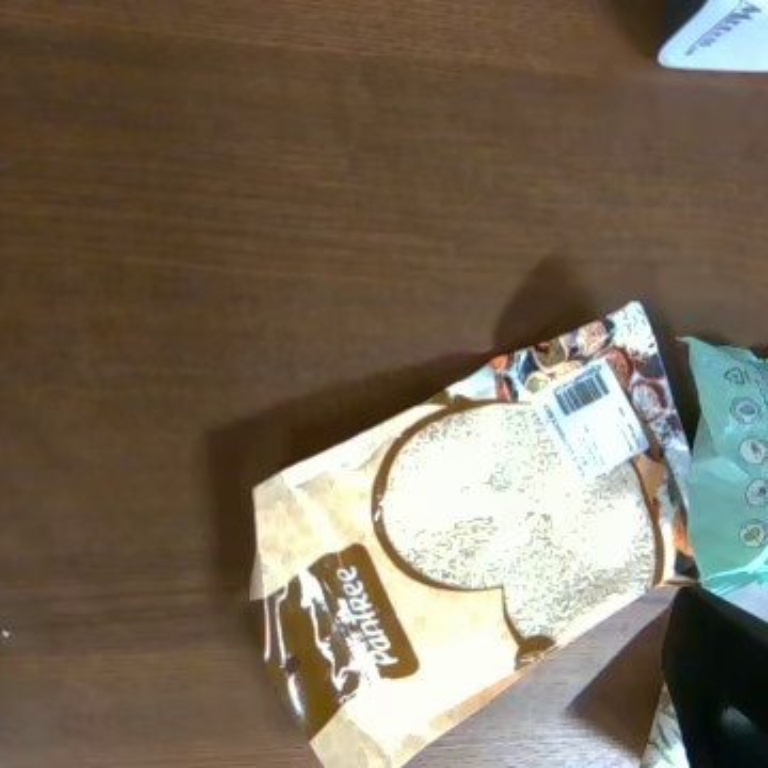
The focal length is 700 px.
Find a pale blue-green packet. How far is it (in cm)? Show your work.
Location: (754, 470)
Edges: (752, 354), (754, 580)
Apparent size = √((754 − 752)² + (580 − 354)²) = 226 px
True size ≈ 10.8 cm
Depth = focal length × true size ÷ apparent size = 700 × 10.8 ÷ 226 = 33.5 cm
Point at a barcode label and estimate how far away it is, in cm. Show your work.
Location: (583, 406)
Edges: (568, 380), (616, 465)
Apparent size = √((616 − 568)² + (465 − 380)²) = 98 px
True size ≈ 4.8 cm
Depth = focal length × true size ÷ apparent size = 700 × 4.8 ÷ 98 = 34.3 cm
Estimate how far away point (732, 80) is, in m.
0.354
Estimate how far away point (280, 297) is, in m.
0.325
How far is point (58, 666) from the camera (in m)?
0.319
